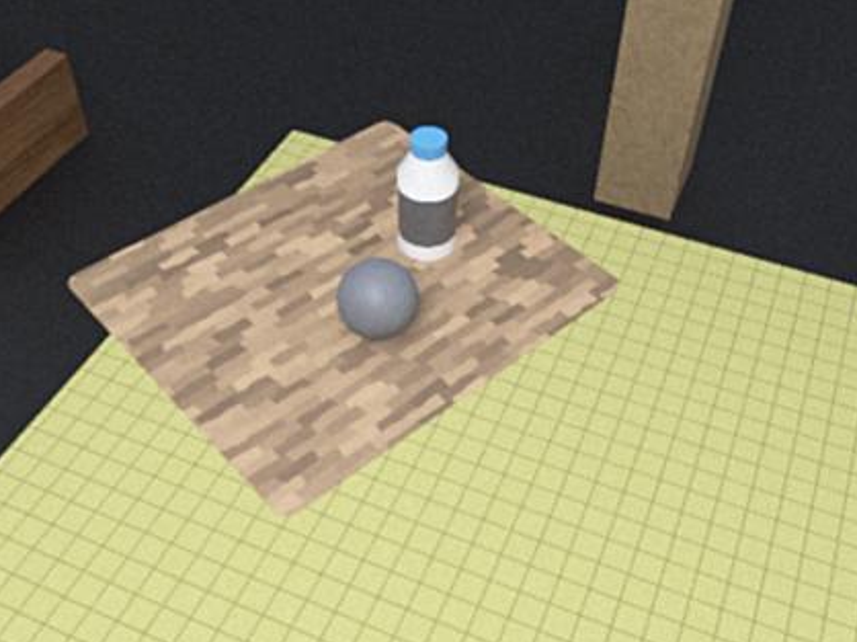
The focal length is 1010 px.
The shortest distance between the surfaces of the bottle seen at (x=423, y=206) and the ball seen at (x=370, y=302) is 56 millimeters.
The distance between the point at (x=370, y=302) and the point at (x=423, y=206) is 115 millimeters.
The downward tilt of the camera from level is 46 degrees.
